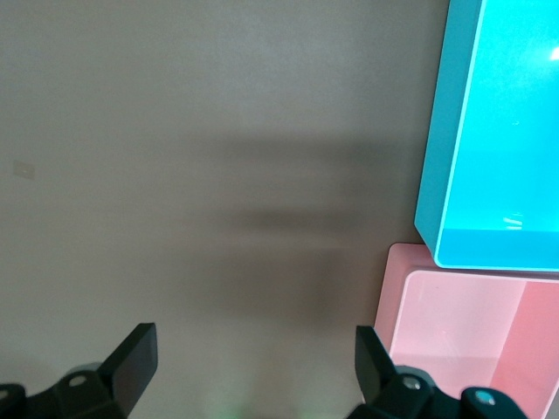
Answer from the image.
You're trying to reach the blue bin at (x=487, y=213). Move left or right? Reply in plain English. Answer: From what I can see, right.
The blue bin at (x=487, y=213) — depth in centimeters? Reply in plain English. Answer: 48.3 centimetres from the camera.
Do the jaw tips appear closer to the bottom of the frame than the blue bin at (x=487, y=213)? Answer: Yes.
